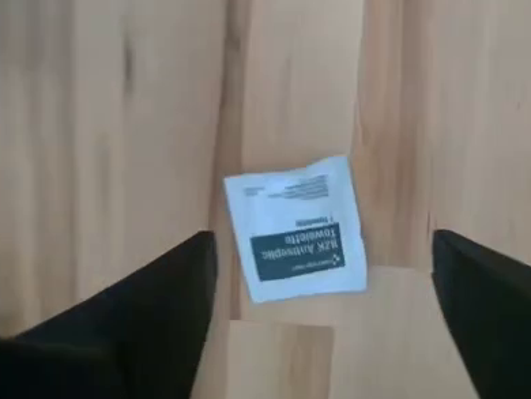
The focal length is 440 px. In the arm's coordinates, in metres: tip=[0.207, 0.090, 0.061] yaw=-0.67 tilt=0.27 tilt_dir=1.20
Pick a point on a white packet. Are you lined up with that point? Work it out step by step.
White packet: pixel (294, 215)
Going straight down, the gripper lands at: (328, 208)
Error right in the picture ≈ -0.014 m
Error up in the picture ≈ -0.003 m
Picture right, in the arm's axes = (cos(yaw), sin(yaw)) = (cos(-0.67), sin(-0.67)) = (0.784, -0.621)
Picture up, in the arm's axes = (-sin(yaw), cos(yaw)) = (0.621, 0.784)
Move = error right · picture right + error up · picture up = -0.014 · (0.784, -0.621) + (-0.003) · (0.621, 0.784) = (-0.013, 0.006) m
New position = tip + move = (0.207, 0.090) + (-0.013, 0.006) = (0.194, 0.096) m
Distance to move = √((-0.013)² + 0.006²) = 0.014 m
Lined up (within 0.02 m)? 0.014 < 0.02, so yes
